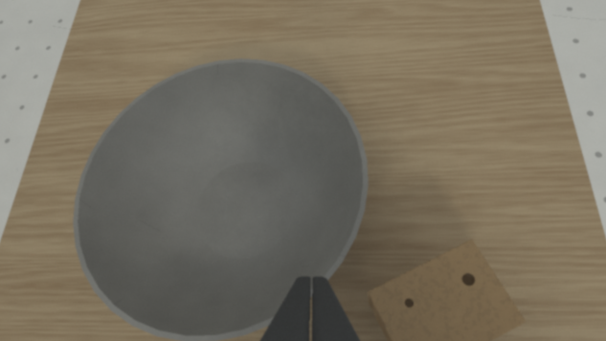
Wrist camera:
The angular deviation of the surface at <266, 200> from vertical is 90 degrees.
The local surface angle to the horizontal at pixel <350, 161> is 64 degrees.
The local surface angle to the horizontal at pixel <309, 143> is 45 degrees.
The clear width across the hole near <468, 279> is 6 mm.
